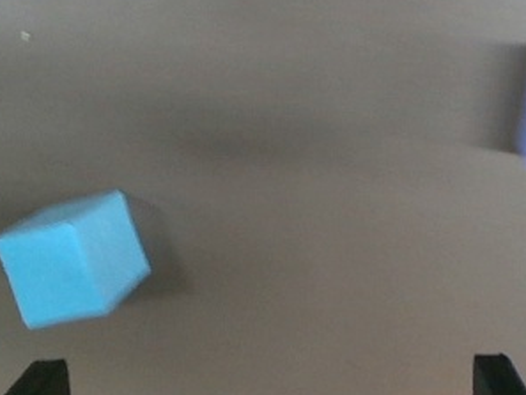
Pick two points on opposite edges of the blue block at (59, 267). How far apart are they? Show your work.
Real span: about 8.5 cm
Edges: (11, 285), (140, 237)
Apparent span = sqrt((140 - 11)^2 + (285 - 237)^2) = 138 px
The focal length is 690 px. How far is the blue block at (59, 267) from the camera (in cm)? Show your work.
Depth = focal length * real span / apparent span = 690 * 8.5 / 138 = 42.5 cm
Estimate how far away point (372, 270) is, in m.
0.434
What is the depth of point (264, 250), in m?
0.447
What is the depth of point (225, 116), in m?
0.431
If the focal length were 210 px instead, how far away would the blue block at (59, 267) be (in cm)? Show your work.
Depth = focal length * real span / apparent span = 210 * 8.5 / 138 = 12.9 cm
